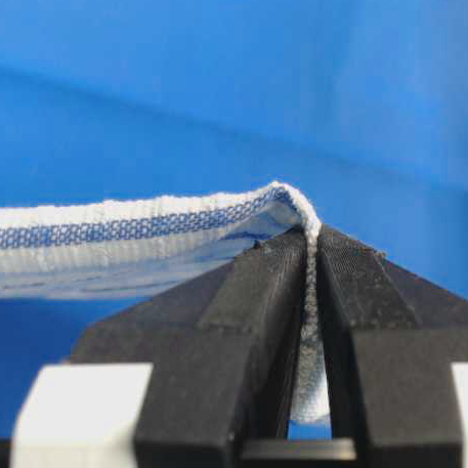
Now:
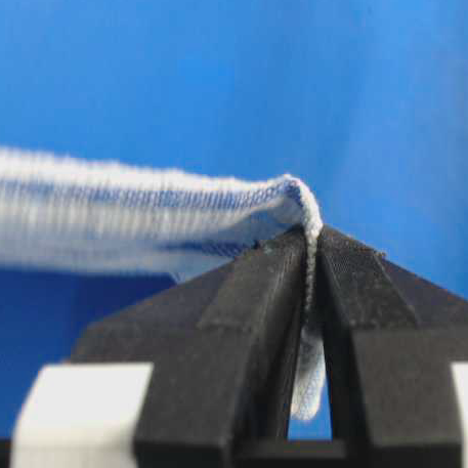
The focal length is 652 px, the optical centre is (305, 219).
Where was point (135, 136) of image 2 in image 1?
[174, 39]
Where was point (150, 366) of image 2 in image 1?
on the gripper
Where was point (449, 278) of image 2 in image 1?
[445, 138]
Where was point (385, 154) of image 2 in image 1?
[383, 42]
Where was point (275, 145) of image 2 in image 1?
[288, 40]
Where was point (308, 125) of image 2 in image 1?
[314, 22]
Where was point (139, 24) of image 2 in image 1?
out of view
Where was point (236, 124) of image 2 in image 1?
[253, 25]
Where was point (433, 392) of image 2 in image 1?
on the gripper
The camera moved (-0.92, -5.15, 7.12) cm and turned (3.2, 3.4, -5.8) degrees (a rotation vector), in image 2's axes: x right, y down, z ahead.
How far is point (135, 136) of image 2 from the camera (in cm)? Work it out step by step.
Same point in image 1: (174, 39)
Lens distortion: small
Corrected for the turn = (174, 39) rotated by (-3.2, -3.4, 5.8) degrees = (153, 61)
Disparity in y = 61 − 136 = -75 px
Pixels from centre = 61 − 219 = -158 px
Depth = (focal length × move down − pixels from centre × move ahead) / disparity = (652 × (-5.15) − (-158) × 7.12) / (-75) = (-3357.8 − (-1124.96)) / (-75) = -2232.84 / (-75) = 29.8 cm
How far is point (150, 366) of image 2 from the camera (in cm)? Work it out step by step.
Same point in image 1: it moves with the camera, so can't triangulate
Depth by eye ≈ 8.4 cm
